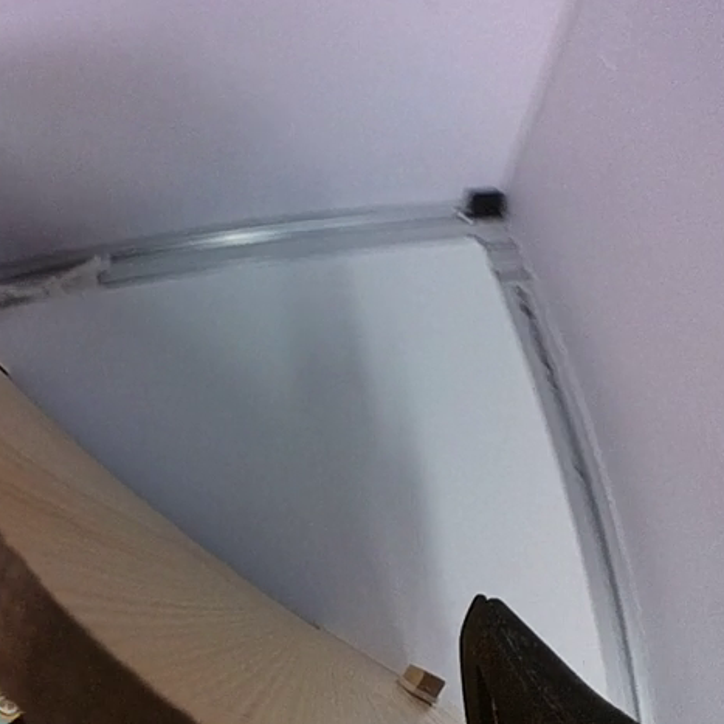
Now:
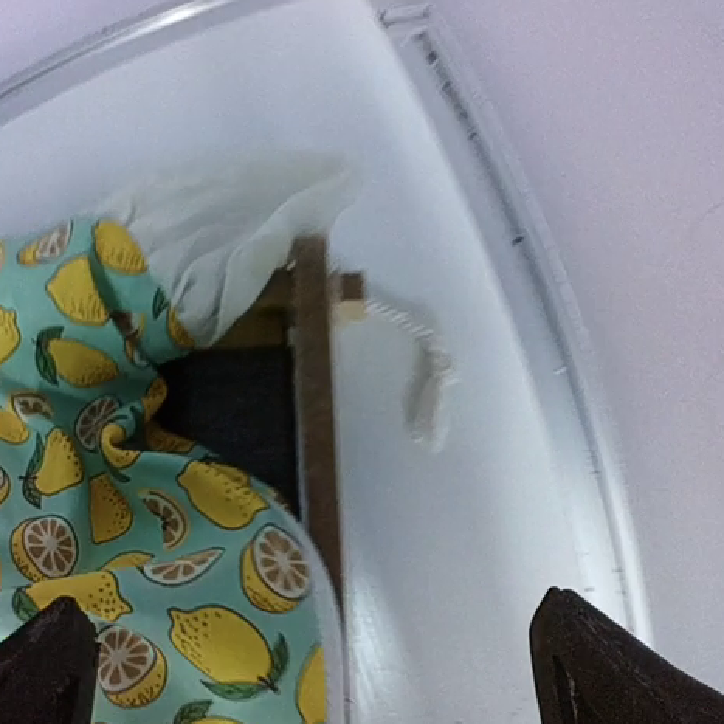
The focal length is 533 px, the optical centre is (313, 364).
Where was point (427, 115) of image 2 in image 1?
[525, 360]
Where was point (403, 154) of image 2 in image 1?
[506, 390]
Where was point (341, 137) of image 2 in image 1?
[460, 367]
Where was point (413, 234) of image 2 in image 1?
[508, 456]
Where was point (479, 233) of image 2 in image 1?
[554, 461]
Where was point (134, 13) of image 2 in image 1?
[288, 211]
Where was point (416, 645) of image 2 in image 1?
out of view
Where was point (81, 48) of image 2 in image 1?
[237, 228]
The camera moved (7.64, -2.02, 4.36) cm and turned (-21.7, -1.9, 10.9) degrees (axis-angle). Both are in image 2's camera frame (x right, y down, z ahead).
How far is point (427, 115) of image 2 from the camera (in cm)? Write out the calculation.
In image 1: (525, 360)
Lens distortion: too large to triangulate
Depth by eye: about 25.9 cm
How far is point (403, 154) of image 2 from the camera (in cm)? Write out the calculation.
In image 1: (506, 390)
Lens distortion: too large to triangulate
Depth by eye: about 25.6 cm
